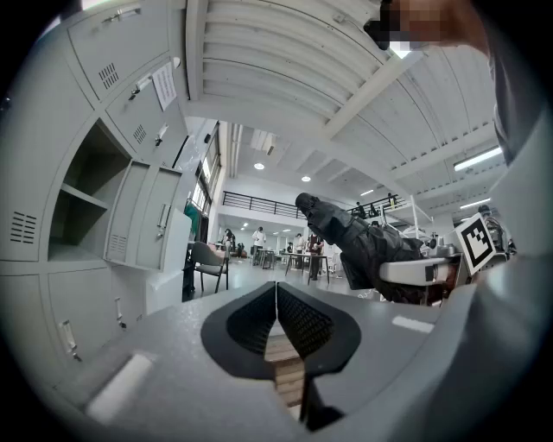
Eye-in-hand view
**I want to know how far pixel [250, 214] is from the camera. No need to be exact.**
Its depth is about 5.2 m.

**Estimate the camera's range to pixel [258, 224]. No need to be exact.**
Close to 5.4 m.

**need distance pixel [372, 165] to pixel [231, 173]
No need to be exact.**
It comes to 5.3 m.

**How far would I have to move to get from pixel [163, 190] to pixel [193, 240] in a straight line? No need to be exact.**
The distance is about 2.0 m.

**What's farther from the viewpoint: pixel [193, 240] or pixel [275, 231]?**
Pixel [275, 231] is further away.

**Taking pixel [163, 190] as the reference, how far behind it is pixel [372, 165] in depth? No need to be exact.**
1.6 m behind.

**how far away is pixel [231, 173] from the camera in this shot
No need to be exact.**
The depth is 5.5 m.

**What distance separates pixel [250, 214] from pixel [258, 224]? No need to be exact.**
I get 0.6 m.

